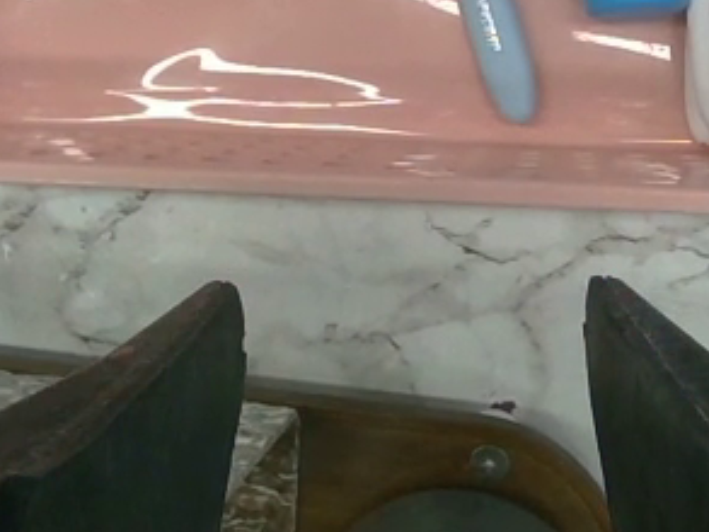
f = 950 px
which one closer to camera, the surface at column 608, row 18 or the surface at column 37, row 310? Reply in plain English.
The nearer one is the surface at column 608, row 18.
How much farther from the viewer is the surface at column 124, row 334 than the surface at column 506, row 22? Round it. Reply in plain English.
Roughly 6 cm.
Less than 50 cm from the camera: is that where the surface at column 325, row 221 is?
Yes
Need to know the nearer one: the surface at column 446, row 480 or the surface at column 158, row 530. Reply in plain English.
The surface at column 158, row 530 is closest.
